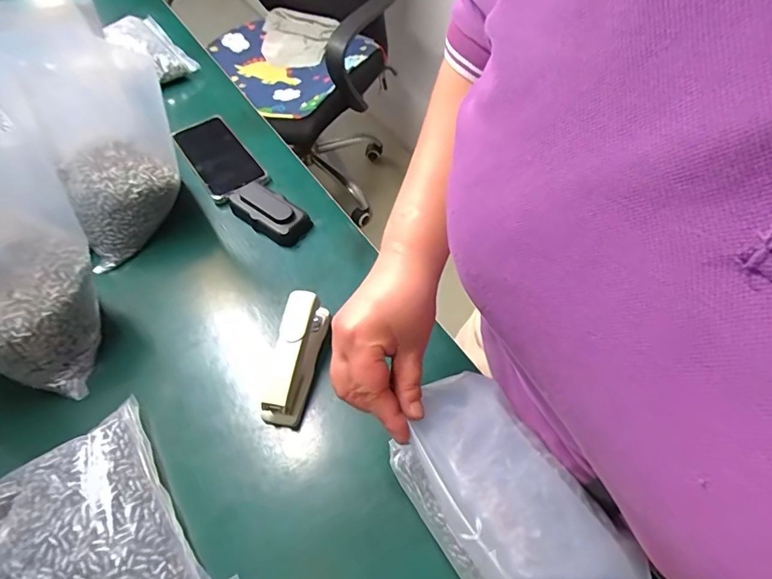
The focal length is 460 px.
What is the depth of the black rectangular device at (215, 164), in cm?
63.4
